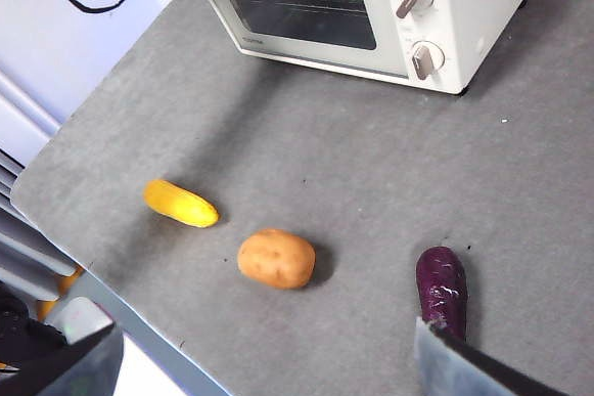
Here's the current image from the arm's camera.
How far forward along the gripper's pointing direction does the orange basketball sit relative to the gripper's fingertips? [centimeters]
Not in the image.
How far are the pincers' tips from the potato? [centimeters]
Approximately 34 cm.
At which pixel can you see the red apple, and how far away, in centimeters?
Red apple not visible.
